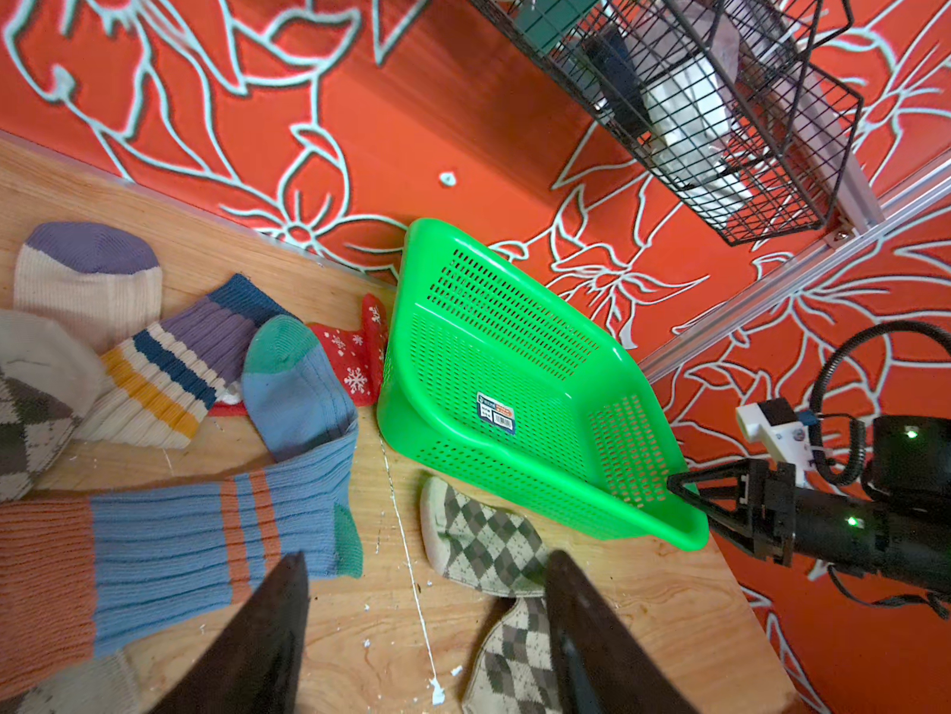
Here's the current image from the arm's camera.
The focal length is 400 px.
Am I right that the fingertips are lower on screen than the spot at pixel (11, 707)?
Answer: No.
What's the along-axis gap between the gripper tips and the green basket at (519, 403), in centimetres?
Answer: Around 34.9 centimetres forward.
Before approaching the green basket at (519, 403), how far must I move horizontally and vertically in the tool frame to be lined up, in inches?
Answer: The gripper should go 4.8 inches right and 7.6 inches down.
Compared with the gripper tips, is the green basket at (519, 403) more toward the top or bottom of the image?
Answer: The green basket at (519, 403) is nearer the top of the image than the gripper tips.
